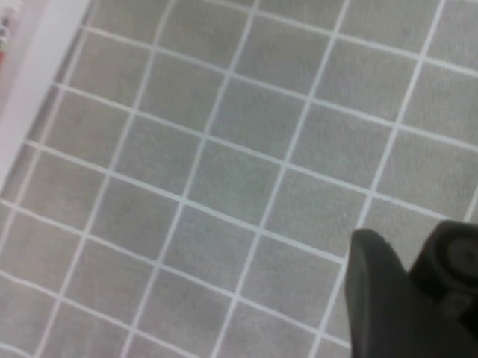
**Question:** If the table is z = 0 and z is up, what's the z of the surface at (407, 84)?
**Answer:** Around 0 mm.

